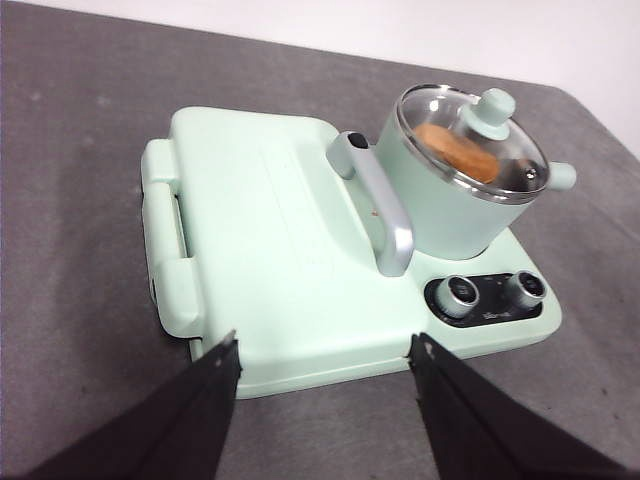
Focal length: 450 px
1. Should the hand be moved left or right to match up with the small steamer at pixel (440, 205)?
Right.
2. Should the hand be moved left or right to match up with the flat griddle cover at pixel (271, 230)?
Left.
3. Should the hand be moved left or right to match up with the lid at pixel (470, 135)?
Right.
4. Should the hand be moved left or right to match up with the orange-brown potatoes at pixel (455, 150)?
Right.
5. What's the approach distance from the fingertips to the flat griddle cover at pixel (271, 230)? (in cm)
Around 21.8cm.
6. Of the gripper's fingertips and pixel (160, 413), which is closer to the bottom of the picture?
Pixel (160, 413).
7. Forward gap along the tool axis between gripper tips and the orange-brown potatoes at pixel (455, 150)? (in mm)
Around 309mm.
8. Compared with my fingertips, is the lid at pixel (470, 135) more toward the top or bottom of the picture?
Top.
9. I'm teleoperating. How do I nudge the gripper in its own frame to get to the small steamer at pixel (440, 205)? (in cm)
9.6cm to the right, 3.8cm down, 27.2cm forward.
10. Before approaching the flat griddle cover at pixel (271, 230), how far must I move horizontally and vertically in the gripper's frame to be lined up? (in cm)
4.3cm to the left, 4.2cm down.
